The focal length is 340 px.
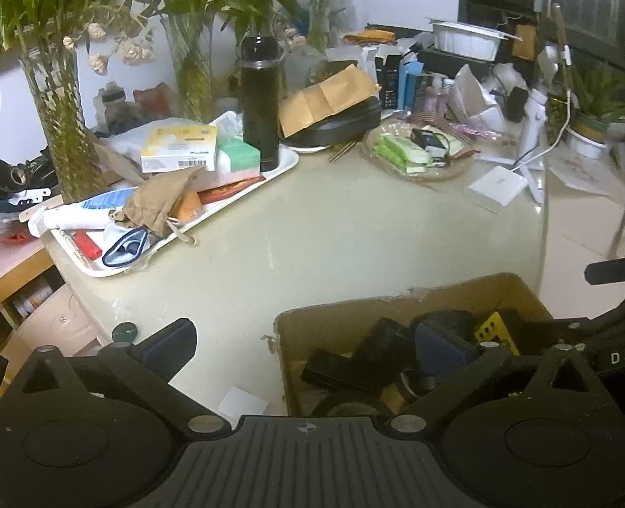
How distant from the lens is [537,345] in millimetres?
176

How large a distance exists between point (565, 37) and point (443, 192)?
393 millimetres

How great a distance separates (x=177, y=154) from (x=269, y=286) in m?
0.23

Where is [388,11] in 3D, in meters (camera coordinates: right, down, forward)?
(0.364, -1.129, 1.281)

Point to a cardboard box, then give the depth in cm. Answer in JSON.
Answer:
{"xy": [332, 324], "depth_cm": 28.2}

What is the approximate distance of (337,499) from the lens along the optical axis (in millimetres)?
43

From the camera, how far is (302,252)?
440 mm

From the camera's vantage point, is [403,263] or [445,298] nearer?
[445,298]

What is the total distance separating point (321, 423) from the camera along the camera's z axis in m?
0.06

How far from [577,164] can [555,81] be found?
91.3 cm

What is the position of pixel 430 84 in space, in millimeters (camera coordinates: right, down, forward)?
(310, -440, 781)

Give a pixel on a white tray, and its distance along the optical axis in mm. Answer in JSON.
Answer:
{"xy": [263, 181], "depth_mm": 539}

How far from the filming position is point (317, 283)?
399 mm

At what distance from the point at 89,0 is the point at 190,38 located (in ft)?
0.68

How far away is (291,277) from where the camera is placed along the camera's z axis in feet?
1.33

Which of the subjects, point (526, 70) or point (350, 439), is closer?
point (350, 439)

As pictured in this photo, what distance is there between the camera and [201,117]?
1.917 feet

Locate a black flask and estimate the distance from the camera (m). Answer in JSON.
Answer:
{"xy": [260, 107], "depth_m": 0.530}

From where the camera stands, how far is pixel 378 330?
27.5 centimetres

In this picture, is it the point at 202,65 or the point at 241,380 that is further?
the point at 202,65
